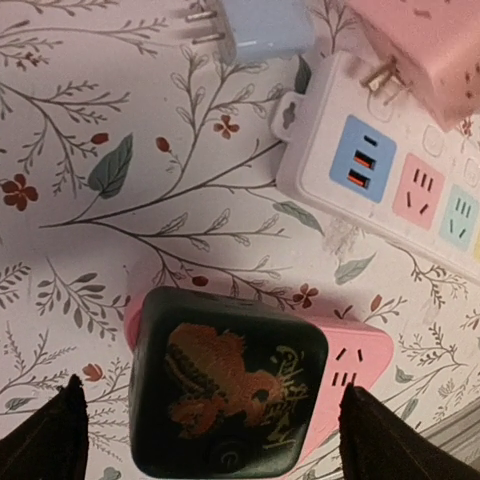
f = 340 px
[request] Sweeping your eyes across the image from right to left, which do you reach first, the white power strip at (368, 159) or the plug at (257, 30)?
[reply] The white power strip.
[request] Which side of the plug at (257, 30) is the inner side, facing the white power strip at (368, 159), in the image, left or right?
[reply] Right.
